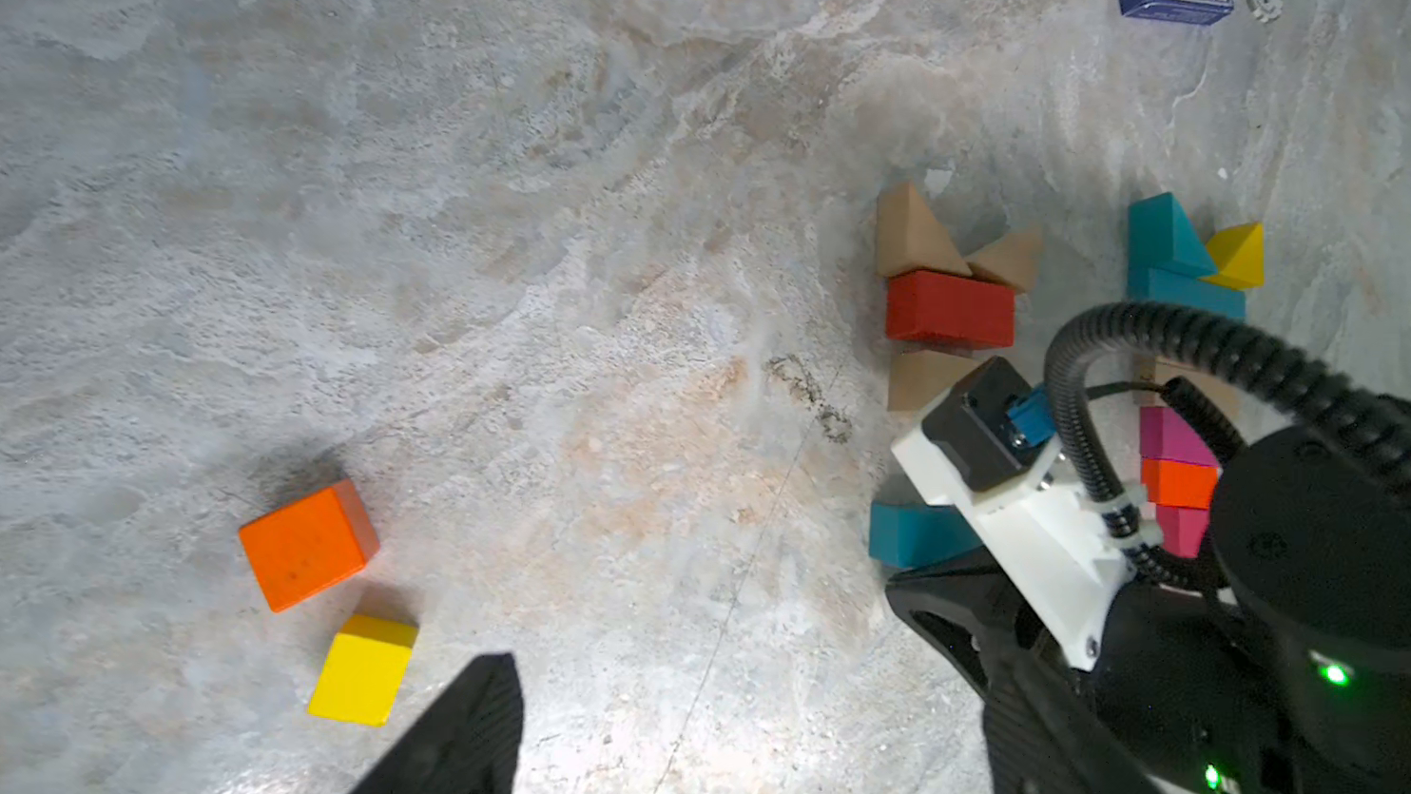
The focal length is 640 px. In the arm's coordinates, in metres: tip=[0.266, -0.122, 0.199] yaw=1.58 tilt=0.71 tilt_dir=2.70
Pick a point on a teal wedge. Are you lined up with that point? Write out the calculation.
Teal wedge: at (1167, 239)
Going straight down, the gripper lands at: (590, 518)
Error right in the picture ≈ 0.330 m
Error up in the picture ≈ 0.139 m
Picture right, in the arm's axes = (cos(yaw), sin(yaw)) = (cos(1.58), sin(1.58)) = (-0.009, 1.000)
Picture up, in the arm's axes = (-sin(yaw), cos(yaw)) = (-1.000, -0.009)
Move = error right · picture right + error up · picture up = 0.330 · (-0.009, 1.000) + 0.139 · (-1.000, -0.009) = (-0.142, 0.329) m
Target = tip + move = (0.266, -0.122) + (-0.142, 0.329) = (0.124, 0.207) m
Length of the move = √((-0.142)² + 0.329²) = 0.358 m
Lined up (within 0.02 m)? 0.358 ≥ 0.02, so no
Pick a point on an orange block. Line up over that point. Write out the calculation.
Orange block: at (1181, 481)
Going straight down, the gripper lands at: (590, 518)
Error right in the picture ≈ 0.342 m
Error up in the picture ≈ 0.005 m
Picture right, in the arm's axes = (cos(yaw), sin(yaw)) = (cos(1.58), sin(1.58)) = (-0.009, 1.000)
Picture up, in the arm's axes = (-sin(yaw), cos(yaw)) = (-1.000, -0.009)
Move = error right · picture right + error up · picture up = 0.342 · (-0.009, 1.000) + 0.005 · (-1.000, -0.009) = (-0.008, 0.342) m
Target = tip + move = (0.266, -0.122) + (-0.008, 0.342) = (0.258, 0.220) m
Length of the move = √((-0.008)² + 0.342²) = 0.342 m
Lined up before the move (within 0.02 m)? 0.342 ≥ 0.02, so no
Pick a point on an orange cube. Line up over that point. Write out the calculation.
Orange cube: at (309, 543)
Going straight down, the gripper lands at: (590, 518)
Error right in the picture ≈ -0.095 m
Error up in the picture ≈ 0.001 m
Picture right, in the arm's axes = (cos(yaw), sin(yaw)) = (cos(1.58), sin(1.58)) = (-0.009, 1.000)
Picture up, in the arm's axes = (-sin(yaw), cos(yaw)) = (-1.000, -0.009)
Move = error right · picture right + error up · picture up = -0.095 · (-0.009, 1.000) + 0.001 · (-1.000, -0.009) = (0.000, -0.095) m
Target = tip + move = (0.266, -0.122) + (0.000, -0.095) = (0.266, -0.217) m
Length of the move = √(0.000² + (-0.095)²) = 0.095 m
Lined up before the move (within 0.02 m)? 0.095 ≥ 0.02, so no
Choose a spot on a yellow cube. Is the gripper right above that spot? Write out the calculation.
Yellow cube: at (363, 671)
Going straight down, the gripper lands at: (590, 518)
Error right in the picture ≈ -0.077 m
Error up in the picture ≈ -0.041 m
Picture right, in the arm's axes = (cos(yaw), sin(yaw)) = (cos(1.58), sin(1.58)) = (-0.009, 1.000)
Picture up, in the arm's axes = (-sin(yaw), cos(yaw)) = (-1.000, -0.009)
Move = error right · picture right + error up · picture up = -0.077 · (-0.009, 1.000) + (-0.041) · (-1.000, -0.009) = (0.042, -0.077) m
Target = tip + move = (0.266, -0.122) + (0.042, -0.077) = (0.308, -0.199) m
Length of the move = √(0.042² + (-0.077)²) = 0.088 m
Lined up (within 0.02 m)? 0.088 ≥ 0.02, so no
